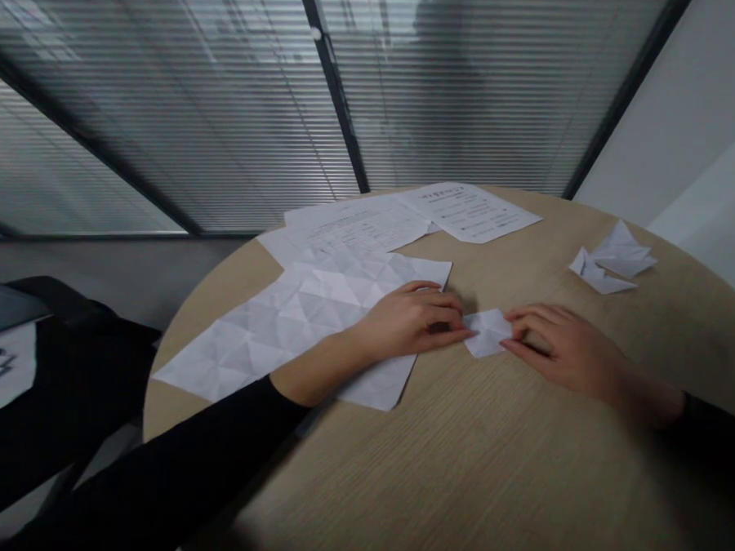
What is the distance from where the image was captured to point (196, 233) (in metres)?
1.97

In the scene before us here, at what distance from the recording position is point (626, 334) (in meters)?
0.27

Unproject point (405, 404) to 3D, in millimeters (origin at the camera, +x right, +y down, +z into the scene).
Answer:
(42, 186, 283)

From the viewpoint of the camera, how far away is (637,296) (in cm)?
30.7

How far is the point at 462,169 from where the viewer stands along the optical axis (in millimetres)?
1160

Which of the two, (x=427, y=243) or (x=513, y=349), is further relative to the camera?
(x=427, y=243)

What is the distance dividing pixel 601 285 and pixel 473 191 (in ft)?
1.38

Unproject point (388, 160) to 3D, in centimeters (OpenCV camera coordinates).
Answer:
(9.8, -69.7, 120.1)

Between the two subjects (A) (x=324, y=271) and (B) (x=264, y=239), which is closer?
(A) (x=324, y=271)

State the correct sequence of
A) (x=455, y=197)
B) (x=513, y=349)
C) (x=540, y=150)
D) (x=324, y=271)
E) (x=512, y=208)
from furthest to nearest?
(x=540, y=150), (x=455, y=197), (x=512, y=208), (x=324, y=271), (x=513, y=349)

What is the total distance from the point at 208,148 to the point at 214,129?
0.467 feet

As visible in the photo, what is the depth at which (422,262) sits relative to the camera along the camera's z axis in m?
0.44

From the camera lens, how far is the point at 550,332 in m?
0.25

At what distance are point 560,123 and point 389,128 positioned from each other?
0.71 meters

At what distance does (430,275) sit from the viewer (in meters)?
0.41

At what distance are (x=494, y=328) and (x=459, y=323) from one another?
0.06 meters

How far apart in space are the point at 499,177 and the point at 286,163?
1014 millimetres

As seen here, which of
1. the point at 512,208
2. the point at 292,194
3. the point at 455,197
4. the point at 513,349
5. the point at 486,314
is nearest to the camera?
the point at 513,349

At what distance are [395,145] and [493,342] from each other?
120.0 centimetres

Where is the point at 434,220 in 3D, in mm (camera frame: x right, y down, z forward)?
(139, -153, 533)

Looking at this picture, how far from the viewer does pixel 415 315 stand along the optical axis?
27.7 centimetres

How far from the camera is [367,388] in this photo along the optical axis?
1.007 feet

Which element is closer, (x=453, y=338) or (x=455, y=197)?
(x=453, y=338)
